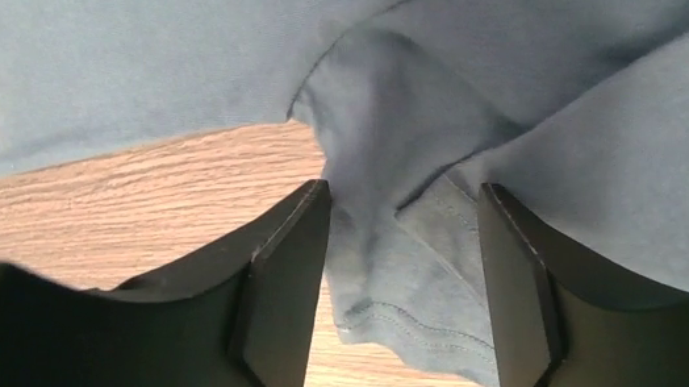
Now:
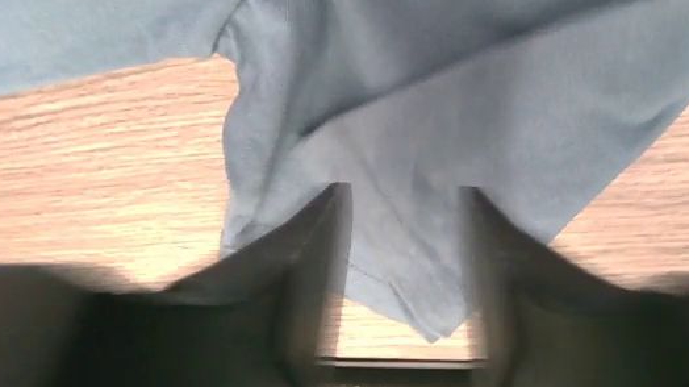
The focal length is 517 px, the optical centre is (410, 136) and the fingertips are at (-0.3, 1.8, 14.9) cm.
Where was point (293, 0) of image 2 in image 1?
[372, 63]
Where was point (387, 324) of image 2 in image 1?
out of view
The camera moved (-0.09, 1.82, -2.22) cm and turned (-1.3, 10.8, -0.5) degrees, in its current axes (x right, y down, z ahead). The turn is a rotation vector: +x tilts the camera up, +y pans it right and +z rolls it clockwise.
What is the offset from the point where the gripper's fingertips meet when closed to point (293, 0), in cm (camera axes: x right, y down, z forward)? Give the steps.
Match in image 1: (372, 63)
Lens distortion: small
Without the rotation = (372, 63) rotated by (1.3, -10.8, 0.5) degrees = (272, 48)
Parallax in y = 48 − 0 = 48 px
Pixels from centre = 48 − 136 = -88 px
Depth = (focal length × move down − pixels from centre × move ahead) ÷ parallax = (517 × 1.82 − (-88) × (-2.22)) ÷ 48 = (940.94 − 195.36) ÷ 48 = 745.58 ÷ 48 = 15.5 cm
Right of the camera = (x − centre x) × depth ÷ focal length = (293 − 410) × 15.5 ÷ 517 = -3.5 cm
Down from the camera = (y − centre y) × depth ÷ focal length = (0 − 136) × 15.5 ÷ 517 = -4.1 cm
Offset = (right, down, depth) − fingertips = (-3.5, -4.1, 15.5) − (-0.3, 1.8, 14.9) = (-3.2, -5.9, 0.6) cm
If I closed now, would that point be between the fingertips? no
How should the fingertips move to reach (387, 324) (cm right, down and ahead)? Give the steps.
Match in image 1: out of view, so can't triangulate
Depth by eye ≈ 21.4 cm
Right of the camera = (x − centre x) × depth ÷ focal length = (387 − 410) × 21.4 ÷ 517 = -1.0 cm
Down from the camera = (y − centre y) × depth ÷ focal length = (324 − 136) × 21.4 ÷ 517 = 7.8 cm
Offset = (right, down, depth) − fingertips = (-1.0, 7.8, 21.4) − (-0.3, 1.8, 14.9) = (-0.7, 6.0, 6.5) cm
If I closed now, would that point be between the fingertips? no
